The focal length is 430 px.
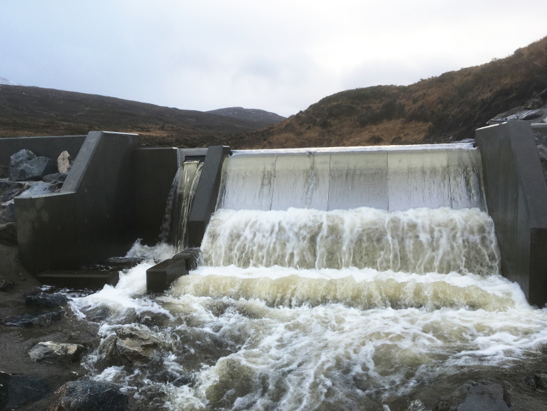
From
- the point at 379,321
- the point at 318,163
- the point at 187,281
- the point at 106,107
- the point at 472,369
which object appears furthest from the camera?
the point at 106,107

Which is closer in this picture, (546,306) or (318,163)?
(546,306)

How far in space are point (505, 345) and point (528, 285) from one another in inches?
68.0

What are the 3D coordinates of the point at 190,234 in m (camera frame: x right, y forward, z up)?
(-1.72, 8.95, -0.60)

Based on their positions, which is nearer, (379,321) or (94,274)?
(379,321)

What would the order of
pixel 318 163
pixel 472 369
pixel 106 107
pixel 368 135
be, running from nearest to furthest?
pixel 472 369 → pixel 318 163 → pixel 368 135 → pixel 106 107

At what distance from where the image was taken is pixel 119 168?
1048 centimetres

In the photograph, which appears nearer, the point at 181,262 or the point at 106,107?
the point at 181,262

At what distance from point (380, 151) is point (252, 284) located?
13.8ft

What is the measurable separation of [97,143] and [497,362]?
342 inches

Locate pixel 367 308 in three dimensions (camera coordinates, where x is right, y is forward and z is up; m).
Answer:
(1.36, 6.25, -1.48)

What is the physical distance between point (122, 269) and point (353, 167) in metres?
5.30

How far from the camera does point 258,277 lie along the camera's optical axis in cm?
743

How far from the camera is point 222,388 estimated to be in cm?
445

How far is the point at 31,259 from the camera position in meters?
7.98

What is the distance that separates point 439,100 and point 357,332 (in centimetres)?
2392

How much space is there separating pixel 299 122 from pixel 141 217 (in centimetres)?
2362

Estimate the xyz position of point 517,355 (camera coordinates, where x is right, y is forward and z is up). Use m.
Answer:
(2.65, 4.69, -1.63)

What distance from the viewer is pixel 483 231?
750 cm

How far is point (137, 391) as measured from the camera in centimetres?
436

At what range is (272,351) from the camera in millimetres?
5141

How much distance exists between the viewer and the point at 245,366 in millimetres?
4836

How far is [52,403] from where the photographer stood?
401 centimetres
